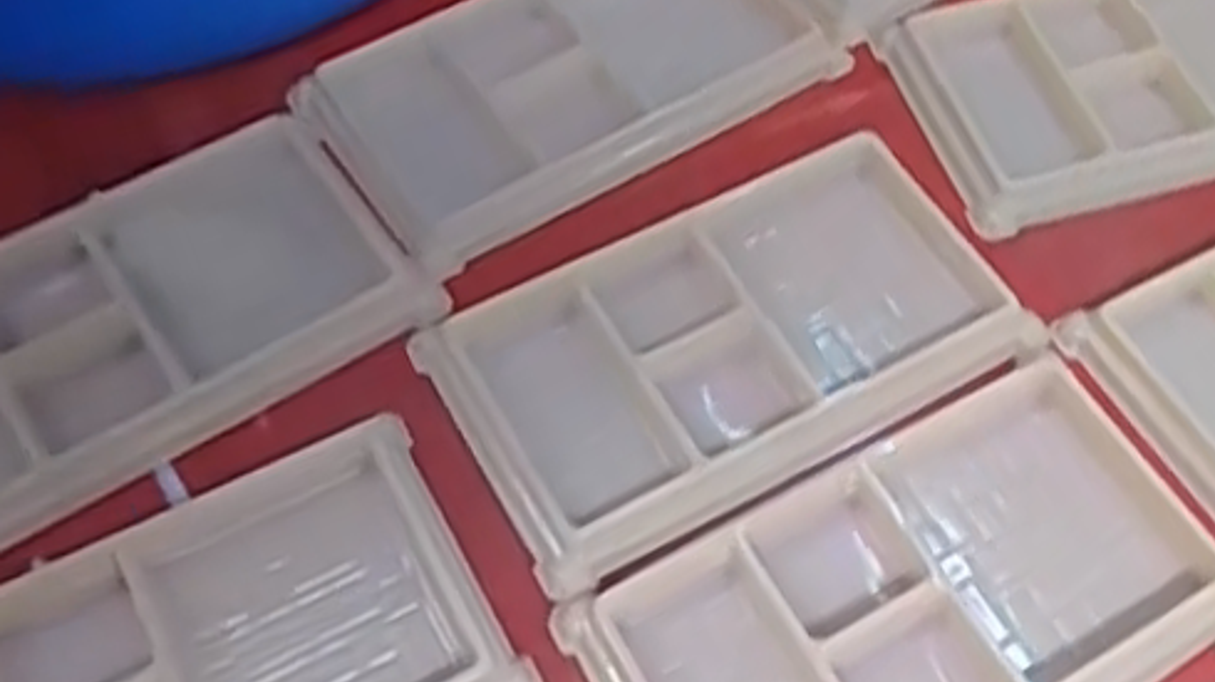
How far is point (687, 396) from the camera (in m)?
0.367
